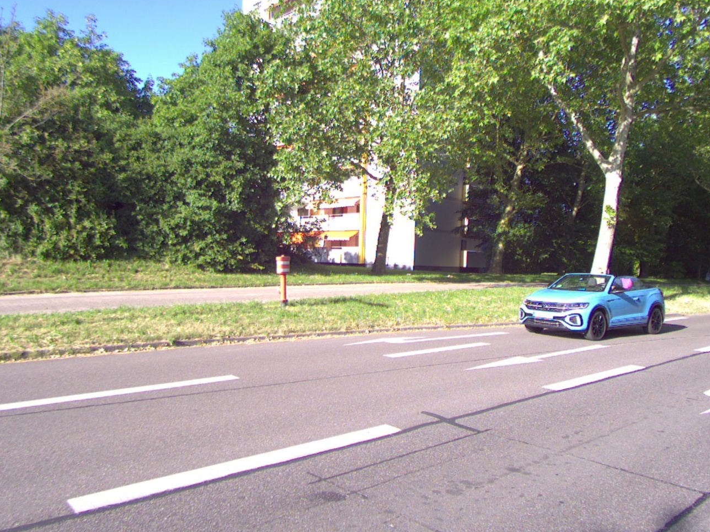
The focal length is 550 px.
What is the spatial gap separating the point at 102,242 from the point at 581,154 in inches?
1294

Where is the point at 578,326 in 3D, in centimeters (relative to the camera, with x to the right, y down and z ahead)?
(498, 130, 1269)

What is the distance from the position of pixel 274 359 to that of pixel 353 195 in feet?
128

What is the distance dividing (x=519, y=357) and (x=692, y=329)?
25.4 ft

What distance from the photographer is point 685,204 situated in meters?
47.6

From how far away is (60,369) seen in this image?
7.52 meters

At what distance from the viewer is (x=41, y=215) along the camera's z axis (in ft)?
57.4

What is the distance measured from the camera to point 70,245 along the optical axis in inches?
693

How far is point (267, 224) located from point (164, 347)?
12.6 m

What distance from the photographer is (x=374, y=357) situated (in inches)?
366

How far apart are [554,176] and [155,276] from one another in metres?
29.2

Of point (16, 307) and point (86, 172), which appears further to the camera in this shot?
point (86, 172)

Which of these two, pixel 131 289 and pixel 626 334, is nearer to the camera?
pixel 626 334

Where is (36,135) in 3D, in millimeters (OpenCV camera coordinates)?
(-10850, -4281, 18067)

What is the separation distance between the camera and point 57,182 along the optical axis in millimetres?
18232

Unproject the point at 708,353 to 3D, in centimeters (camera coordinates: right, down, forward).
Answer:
(654, 157, 1066)

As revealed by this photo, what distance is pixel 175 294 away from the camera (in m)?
15.3

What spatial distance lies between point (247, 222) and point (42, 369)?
46.4 feet

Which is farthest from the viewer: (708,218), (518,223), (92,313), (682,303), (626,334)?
(708,218)

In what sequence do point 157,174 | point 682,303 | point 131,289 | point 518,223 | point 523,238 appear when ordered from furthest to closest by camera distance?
point 518,223 > point 523,238 > point 682,303 > point 157,174 > point 131,289

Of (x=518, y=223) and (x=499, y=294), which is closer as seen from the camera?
(x=499, y=294)

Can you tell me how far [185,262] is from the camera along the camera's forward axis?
19801 mm

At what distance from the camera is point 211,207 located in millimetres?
19921
